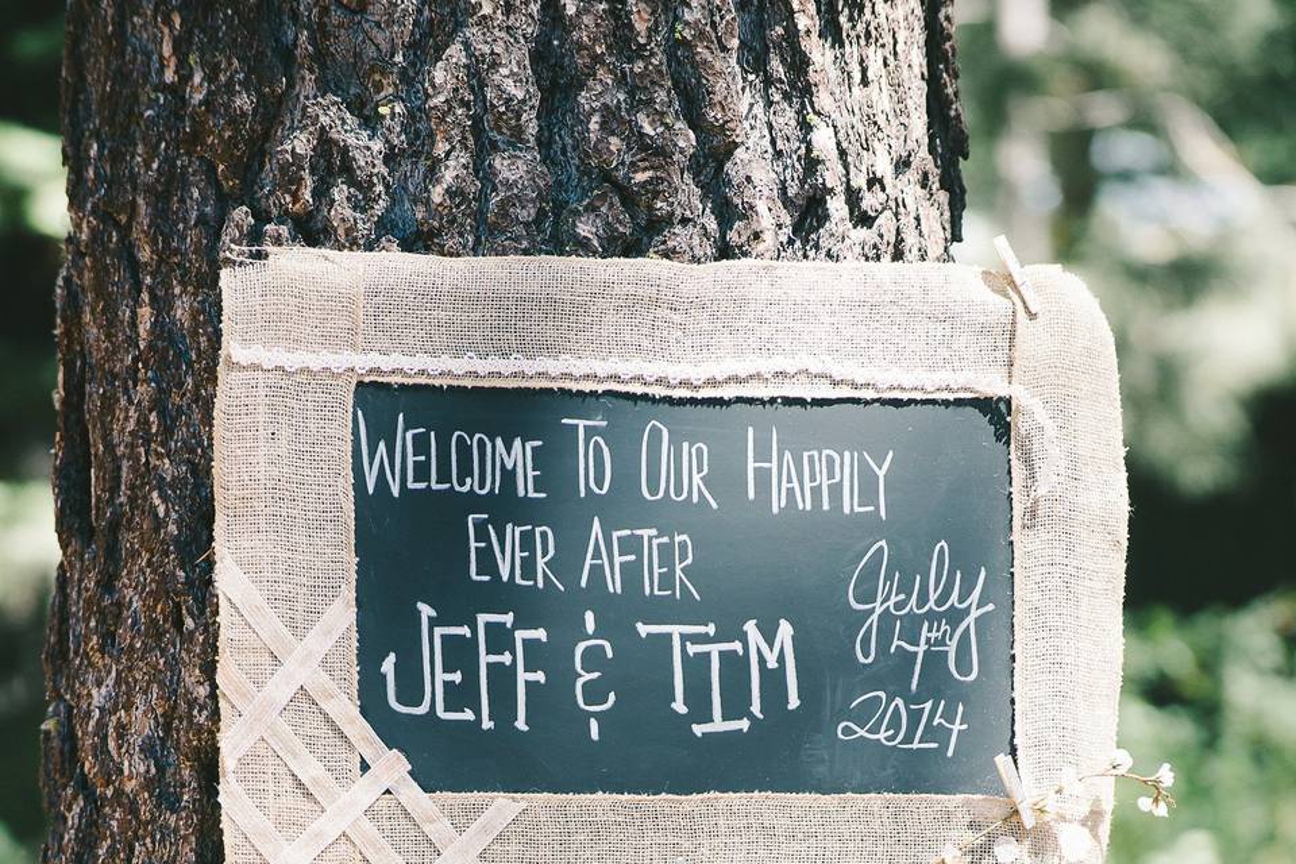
depth from camera for the wooden clothespin @ (1017, 276)
Round it.
36 in

Say the depth of the black chalkboard surface. Round it.
35 in

i need the depth for the white lace trim
Round it.
35 in

is the camera less than 80 in away from point (662, 100)
True or false?
true

Could you estimate how far point (347, 510) is from the camera? Round it.
35 in

Point (420, 677): more than 80 in from the lens or not? True or false?
false

